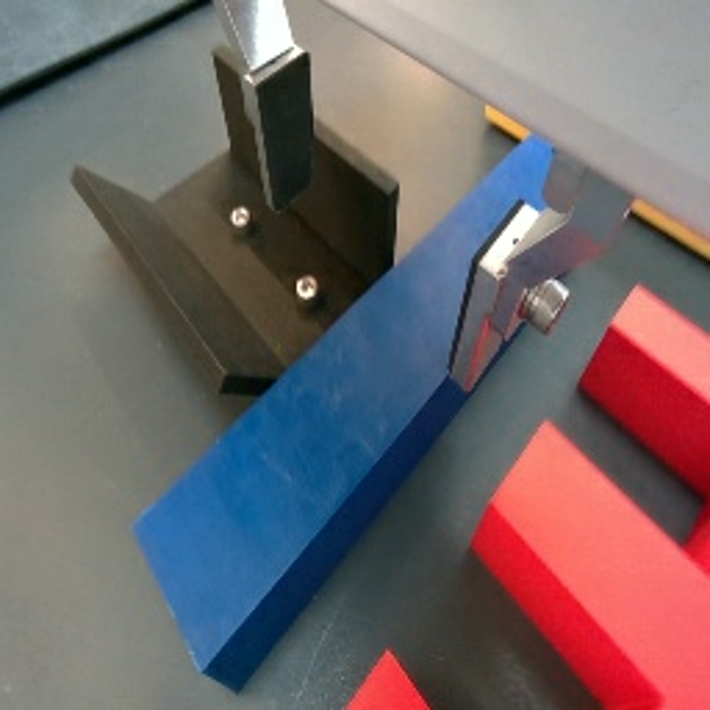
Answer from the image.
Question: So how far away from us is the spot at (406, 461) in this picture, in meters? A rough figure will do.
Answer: I'd estimate 0.15 meters.

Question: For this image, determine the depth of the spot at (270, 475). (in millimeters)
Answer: Its depth is about 125 millimeters.

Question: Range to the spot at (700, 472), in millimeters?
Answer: The camera is 153 millimeters from the spot at (700, 472).

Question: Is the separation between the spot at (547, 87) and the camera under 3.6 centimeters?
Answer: No

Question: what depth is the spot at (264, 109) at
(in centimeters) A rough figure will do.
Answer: Around 14 centimeters.

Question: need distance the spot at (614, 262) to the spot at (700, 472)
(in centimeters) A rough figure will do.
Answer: roughly 9 centimeters

